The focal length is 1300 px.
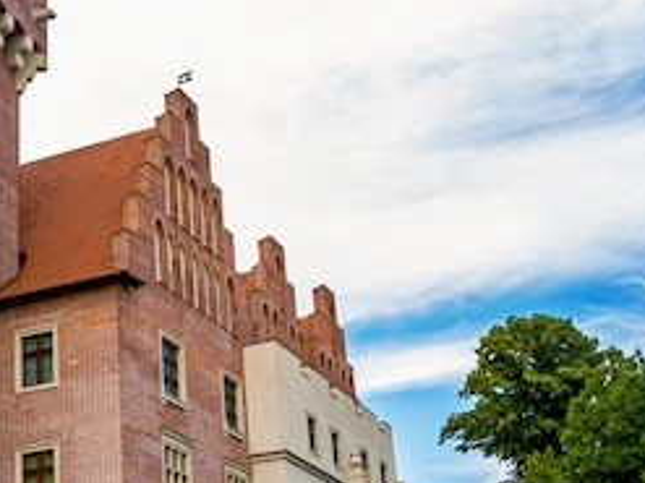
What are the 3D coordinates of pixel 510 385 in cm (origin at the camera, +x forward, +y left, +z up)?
(4240, -597, -462)

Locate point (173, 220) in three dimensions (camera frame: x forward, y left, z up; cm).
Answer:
(3718, 429, 60)

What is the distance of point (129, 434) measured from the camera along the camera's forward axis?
3153 cm

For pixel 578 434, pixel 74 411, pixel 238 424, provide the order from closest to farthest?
pixel 578 434 < pixel 74 411 < pixel 238 424

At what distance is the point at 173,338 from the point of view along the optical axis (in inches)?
1390

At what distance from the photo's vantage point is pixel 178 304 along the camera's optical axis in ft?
119

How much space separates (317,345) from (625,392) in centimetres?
2228

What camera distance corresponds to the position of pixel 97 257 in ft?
111

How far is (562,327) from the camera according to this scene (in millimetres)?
43003

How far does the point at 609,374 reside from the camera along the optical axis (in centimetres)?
3121

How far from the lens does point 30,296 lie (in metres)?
33.3

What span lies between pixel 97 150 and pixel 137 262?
7749mm

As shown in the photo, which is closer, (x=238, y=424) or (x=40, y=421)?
(x=40, y=421)

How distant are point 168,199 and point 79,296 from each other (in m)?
5.30

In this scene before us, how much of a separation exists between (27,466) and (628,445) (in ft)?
49.2

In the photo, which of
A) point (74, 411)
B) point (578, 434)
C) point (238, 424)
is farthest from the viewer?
point (238, 424)

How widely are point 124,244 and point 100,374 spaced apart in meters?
3.55

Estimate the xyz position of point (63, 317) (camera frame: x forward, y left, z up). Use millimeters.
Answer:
(32977, 6661, -1952)

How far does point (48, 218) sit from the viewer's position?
37.2m

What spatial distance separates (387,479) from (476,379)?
314 inches

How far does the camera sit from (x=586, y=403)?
2677cm

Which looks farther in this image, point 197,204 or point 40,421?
point 197,204
